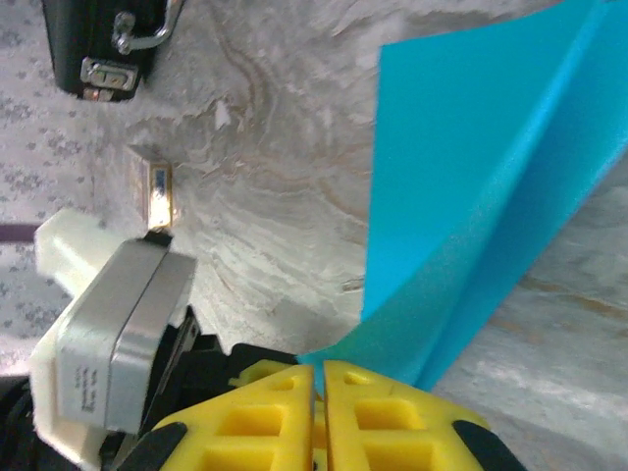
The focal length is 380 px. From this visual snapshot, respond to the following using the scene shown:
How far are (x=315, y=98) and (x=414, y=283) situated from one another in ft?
0.30

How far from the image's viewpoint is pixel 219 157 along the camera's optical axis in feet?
0.83

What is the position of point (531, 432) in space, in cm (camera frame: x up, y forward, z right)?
(-5.8, 11.2, 6.4)

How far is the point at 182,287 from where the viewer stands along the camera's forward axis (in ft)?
0.36

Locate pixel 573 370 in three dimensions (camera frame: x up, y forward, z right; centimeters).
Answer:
(-3.6, 10.1, 6.9)

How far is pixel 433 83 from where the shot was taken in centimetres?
12.3

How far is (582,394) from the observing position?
0.10 metres

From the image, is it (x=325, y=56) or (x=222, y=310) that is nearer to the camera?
(x=325, y=56)

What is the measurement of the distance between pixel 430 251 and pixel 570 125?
0.05 m

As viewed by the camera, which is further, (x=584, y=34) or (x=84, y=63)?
(x=84, y=63)

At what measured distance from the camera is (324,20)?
16.0 centimetres

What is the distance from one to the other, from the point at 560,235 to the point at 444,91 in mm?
55

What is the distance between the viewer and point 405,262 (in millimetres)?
139

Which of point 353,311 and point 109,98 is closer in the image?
point 353,311

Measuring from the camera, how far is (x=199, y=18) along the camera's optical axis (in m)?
0.25

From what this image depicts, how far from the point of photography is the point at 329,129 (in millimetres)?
166

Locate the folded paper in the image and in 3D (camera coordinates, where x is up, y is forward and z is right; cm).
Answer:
(472,177), at (1.8, 11.7, 4.8)

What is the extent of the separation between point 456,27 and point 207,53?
185 mm
